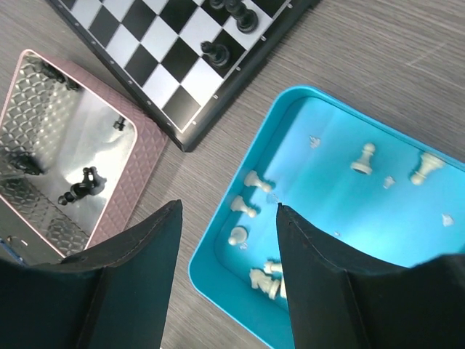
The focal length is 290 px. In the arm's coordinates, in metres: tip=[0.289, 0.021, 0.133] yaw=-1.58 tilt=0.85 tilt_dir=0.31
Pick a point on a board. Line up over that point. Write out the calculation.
Board: pixel (146, 40)
Going straight down, the gripper lands at: (274, 184)
Error right in the picture ≈ -0.126 m
Error up in the picture ≈ 0.139 m
Picture right, in the arm's axes = (cos(yaw), sin(yaw)) = (cos(-1.58), sin(-1.58)) = (-0.009, -1.000)
Picture up, in the arm's axes = (-sin(yaw), cos(yaw)) = (1.000, -0.009)
Move = error right × picture right + error up × picture up = -0.126 × (-0.009, -1.000) + 0.139 × (1.000, -0.009) = (0.140, 0.125) m
Target = tip + move = (0.289, 0.021) + (0.140, 0.125) = (0.429, 0.146) m
Length of the move = √(0.140² + 0.125²) = 0.188 m
Lined up before the move (within 0.02 m)? 0.188 ≥ 0.02, so no
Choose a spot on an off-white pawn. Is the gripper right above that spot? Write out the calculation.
Off-white pawn: pixel (431, 163)
Going straight down, the gripper lands at: (274, 184)
Error right in the picture ≈ 0.119 m
Error up in the picture ≈ 0.023 m
Picture right, in the arm's axes = (cos(yaw), sin(yaw)) = (cos(-1.58), sin(-1.58)) = (-0.009, -1.000)
Picture up, in the arm's axes = (-sin(yaw), cos(yaw)) = (1.000, -0.009)
Move = error right × picture right + error up × picture up = 0.119 × (-0.009, -1.000) + 0.023 × (1.000, -0.009) = (0.022, -0.119) m
Target = tip + move = (0.289, 0.021) + (0.022, -0.119) = (0.311, -0.098) m
Length of the move = √(0.022² + (-0.119)²) = 0.121 m
Lined up (within 0.02 m)? 0.121 ≥ 0.02, so no
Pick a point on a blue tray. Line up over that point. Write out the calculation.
Blue tray: pixel (394, 223)
Going straight down, the gripper lands at: (274, 184)
Error right in the picture ≈ 0.100 m
Error up in the picture ≈ -0.027 m
Picture right, in the arm's axes = (cos(yaw), sin(yaw)) = (cos(-1.58), sin(-1.58)) = (-0.009, -1.000)
Picture up, in the arm's axes = (-sin(yaw), cos(yaw)) = (1.000, -0.009)
Move = error right × picture right + error up × picture up = 0.100 × (-0.009, -1.000) + (-0.027) × (1.000, -0.009) = (-0.028, -0.100) m
Target = tip + move = (0.289, 0.021) + (-0.028, -0.100) = (0.261, -0.079) m
Length of the move = √((-0.028)² + (-0.100)²) = 0.104 m
Lined up before the move (within 0.02 m)? 0.104 ≥ 0.02, so no
